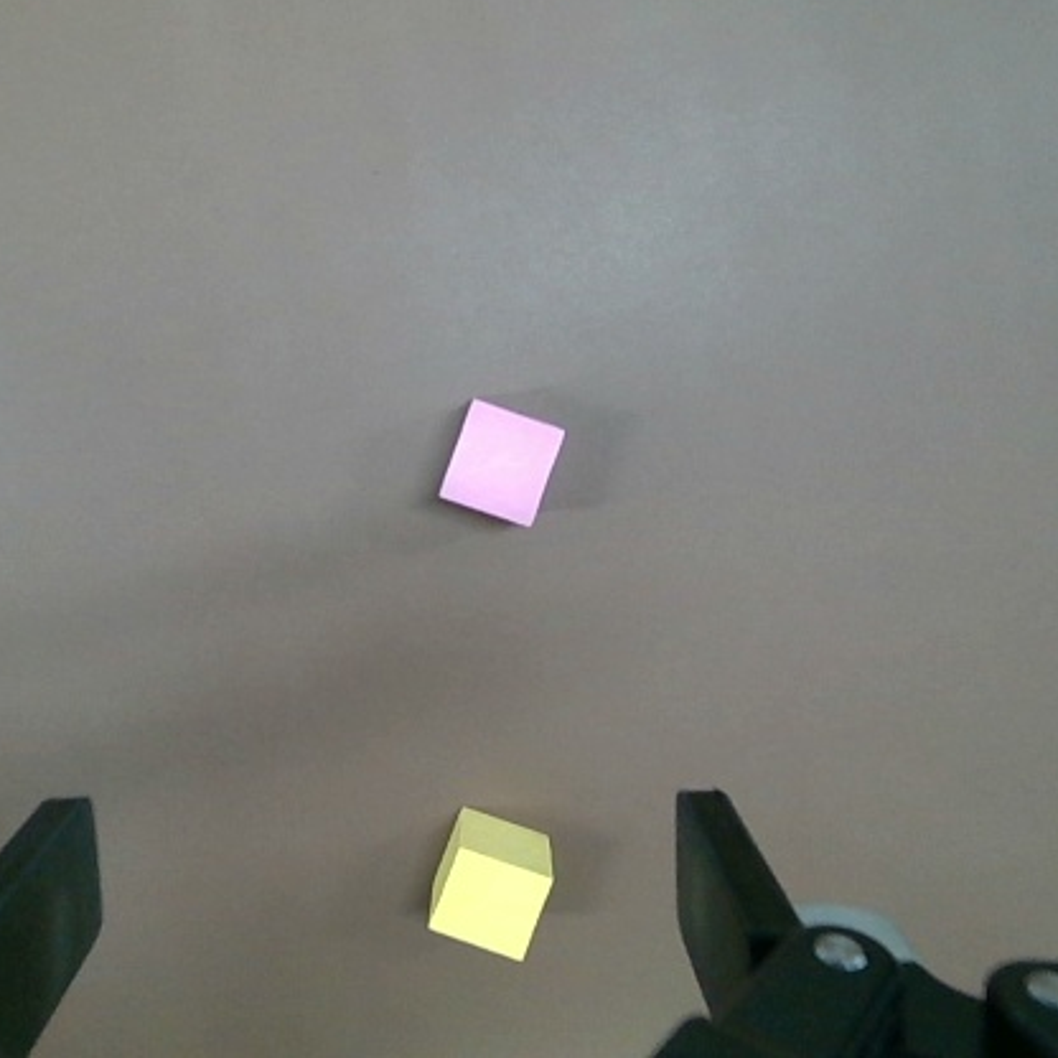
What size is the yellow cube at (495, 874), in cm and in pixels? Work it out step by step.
True size ≈ 7.7 cm
Opposite edges: (472, 942), (513, 824)
Size in the image = √((513 − 472)² + (942 − 824)²) = 125 px
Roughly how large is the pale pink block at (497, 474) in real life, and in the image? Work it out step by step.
True size ≈ 6.1 cm
Opposite edges: (485, 511), (519, 415)
Size in the image = √((519 − 485)² + (511 − 415)²) = 102 px
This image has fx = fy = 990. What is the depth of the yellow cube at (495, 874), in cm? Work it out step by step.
Distance = focal length × true size / size in the image = 990 × 7.7 / 125 = 61.0 cm
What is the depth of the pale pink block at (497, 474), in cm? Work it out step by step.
Distance = focal length × true size / size in the image = 990 × 6.1 / 102 = 59.2 cm
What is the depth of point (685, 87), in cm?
62.4
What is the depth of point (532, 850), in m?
0.64
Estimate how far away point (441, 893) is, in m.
0.62
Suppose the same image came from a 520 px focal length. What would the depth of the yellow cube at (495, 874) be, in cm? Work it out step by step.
Distance = focal length × true size / size in the image = 520 × 7.7 / 125 = 32.0 cm
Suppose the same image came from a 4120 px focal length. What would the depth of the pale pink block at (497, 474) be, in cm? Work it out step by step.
Distance = focal length × true size / size in the image = 4120 × 6.1 / 102 = 246.4 cm
